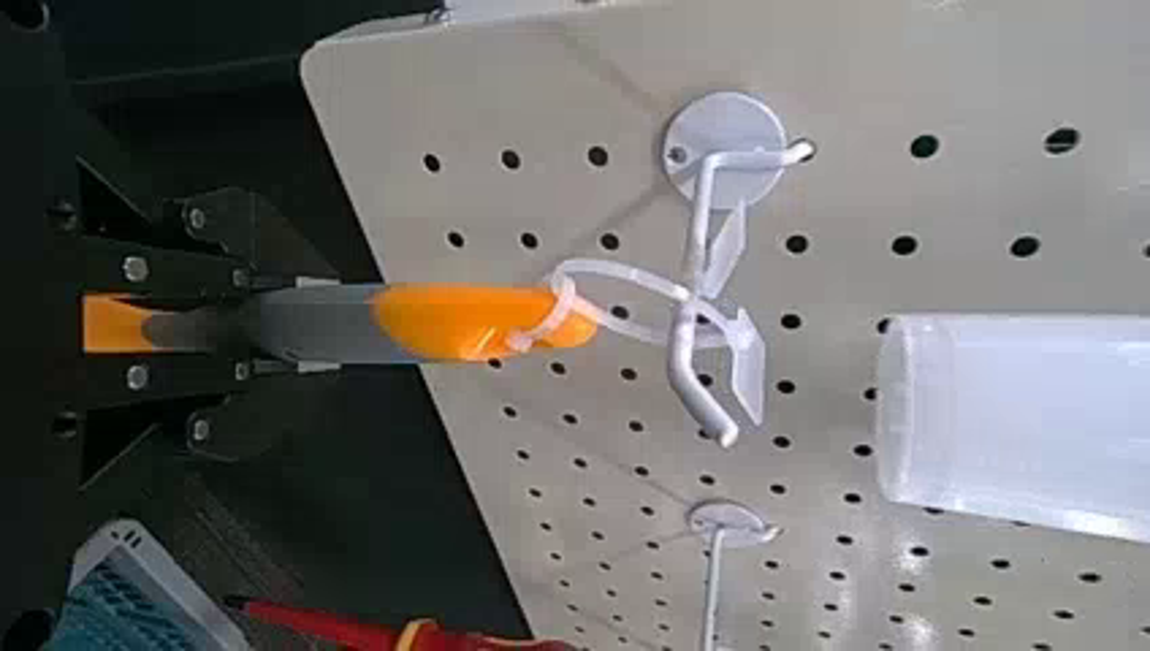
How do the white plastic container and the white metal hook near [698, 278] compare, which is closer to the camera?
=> white plastic container
